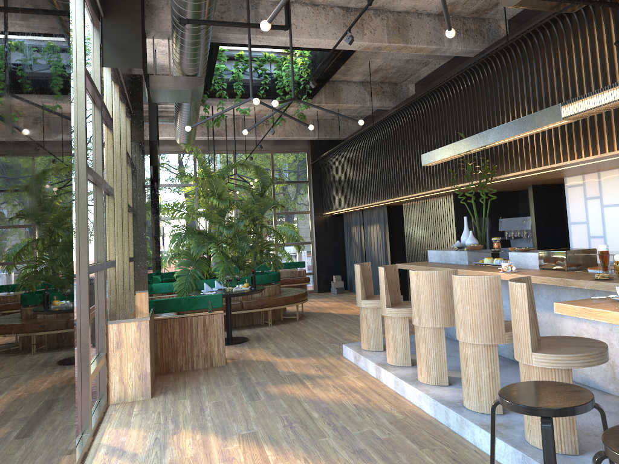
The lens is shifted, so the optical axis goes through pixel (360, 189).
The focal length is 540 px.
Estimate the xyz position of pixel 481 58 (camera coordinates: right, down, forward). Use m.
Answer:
(1.45, -1.58, 6.47)

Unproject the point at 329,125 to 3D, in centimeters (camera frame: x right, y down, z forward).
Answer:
(-80, -163, 1381)

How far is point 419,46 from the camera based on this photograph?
736 cm

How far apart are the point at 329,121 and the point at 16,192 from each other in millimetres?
12877

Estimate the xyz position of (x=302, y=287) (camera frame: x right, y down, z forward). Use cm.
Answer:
(-150, 256, 1388)

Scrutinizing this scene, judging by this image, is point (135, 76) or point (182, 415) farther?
point (135, 76)

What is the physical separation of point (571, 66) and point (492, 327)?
112 inches

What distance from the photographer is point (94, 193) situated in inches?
199

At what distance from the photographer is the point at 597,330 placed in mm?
4185

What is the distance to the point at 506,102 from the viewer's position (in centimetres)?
629

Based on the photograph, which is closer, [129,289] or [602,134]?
[602,134]

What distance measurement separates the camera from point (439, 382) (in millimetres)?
4536

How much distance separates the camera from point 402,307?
534 cm

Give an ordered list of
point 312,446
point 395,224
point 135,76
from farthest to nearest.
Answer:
1. point 395,224
2. point 135,76
3. point 312,446

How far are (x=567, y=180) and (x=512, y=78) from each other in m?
1.58

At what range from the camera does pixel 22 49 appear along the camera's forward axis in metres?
1.13

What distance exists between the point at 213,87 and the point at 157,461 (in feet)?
21.5

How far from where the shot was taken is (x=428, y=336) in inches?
181

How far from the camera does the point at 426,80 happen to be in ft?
34.2

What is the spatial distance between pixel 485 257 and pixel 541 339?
2.24 m

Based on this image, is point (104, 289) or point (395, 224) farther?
point (395, 224)

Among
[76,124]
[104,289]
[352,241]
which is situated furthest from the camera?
[352,241]

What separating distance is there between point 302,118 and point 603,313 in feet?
25.2
